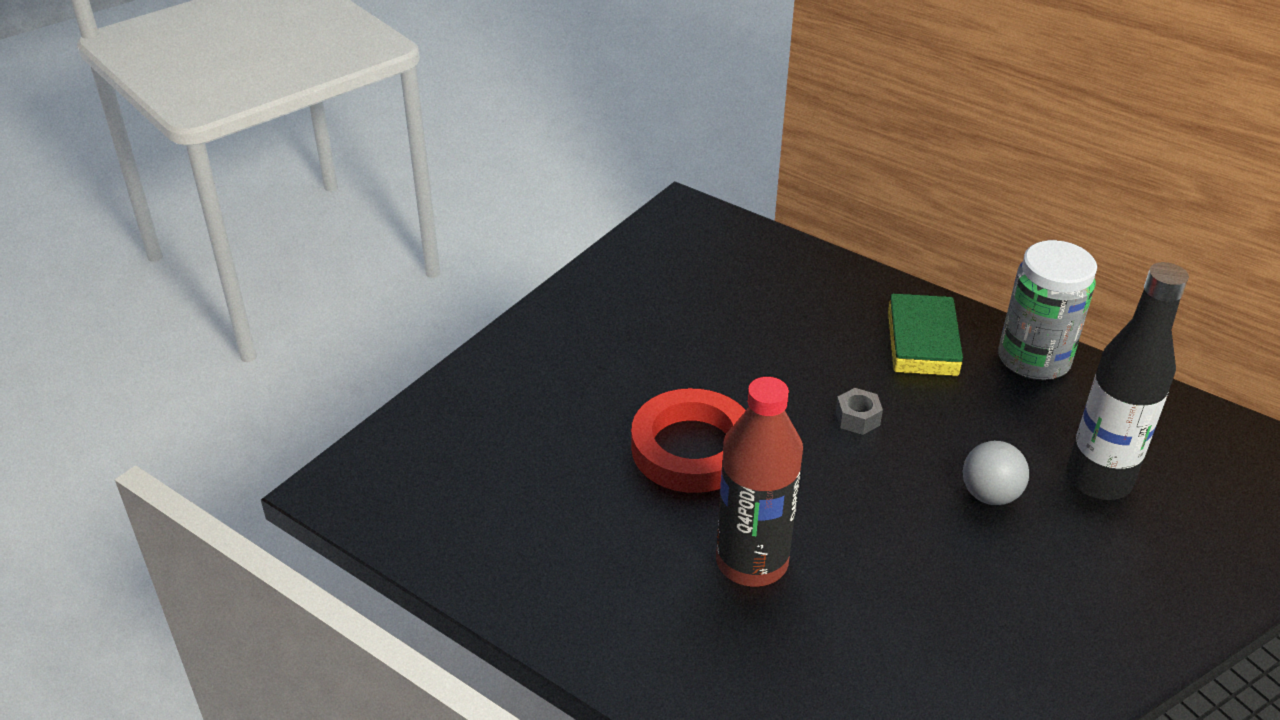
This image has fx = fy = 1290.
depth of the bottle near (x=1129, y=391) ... 42.4 in
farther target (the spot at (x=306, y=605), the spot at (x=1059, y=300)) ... The spot at (x=1059, y=300)
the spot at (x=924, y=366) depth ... 50.3 in
